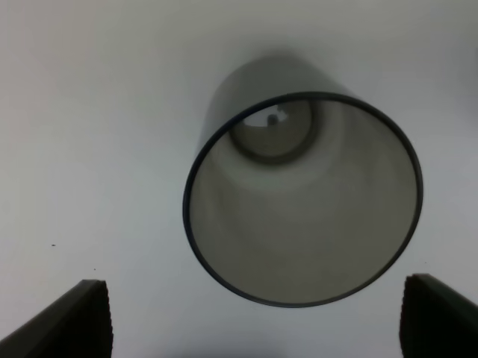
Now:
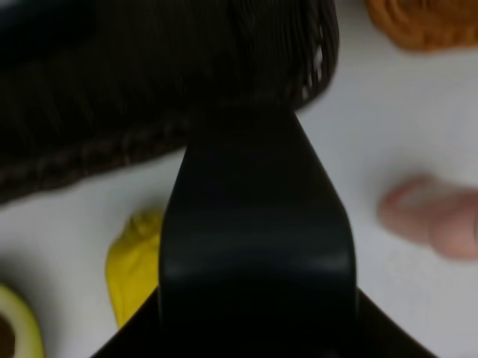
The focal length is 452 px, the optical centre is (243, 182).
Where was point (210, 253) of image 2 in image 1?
moved
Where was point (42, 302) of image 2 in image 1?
out of view
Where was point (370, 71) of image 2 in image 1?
out of view
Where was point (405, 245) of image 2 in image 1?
out of view
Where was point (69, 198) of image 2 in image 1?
out of view
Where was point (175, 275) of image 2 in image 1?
moved
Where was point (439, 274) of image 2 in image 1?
out of view
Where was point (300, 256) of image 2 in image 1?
moved
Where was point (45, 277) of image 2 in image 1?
out of view
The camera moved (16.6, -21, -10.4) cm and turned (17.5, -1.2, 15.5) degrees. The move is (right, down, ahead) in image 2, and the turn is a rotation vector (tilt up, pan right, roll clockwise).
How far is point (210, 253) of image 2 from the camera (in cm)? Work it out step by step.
In image 1: it moved, so can't triangulate
Depth by eye ≈ 8.2 cm
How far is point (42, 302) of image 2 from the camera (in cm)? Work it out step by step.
In image 1: out of view, so can't triangulate
Depth by eye ≈ 31.5 cm
